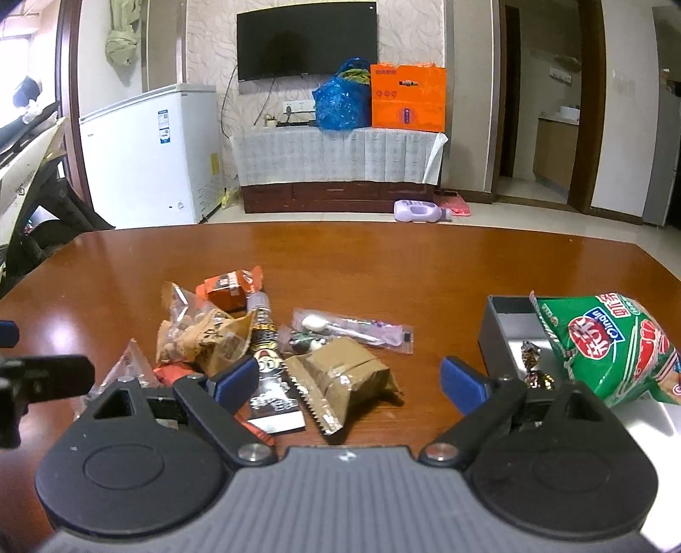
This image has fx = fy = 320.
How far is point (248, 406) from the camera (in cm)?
19.3
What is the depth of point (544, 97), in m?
2.673
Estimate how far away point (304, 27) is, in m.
1.601
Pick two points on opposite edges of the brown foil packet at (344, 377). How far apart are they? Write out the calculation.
Physical span ≈ 5.4 cm
Edge pixels: (304, 399), (378, 360)
Apparent span = √((378 - 304)² + (399 - 360)²) = 84 px
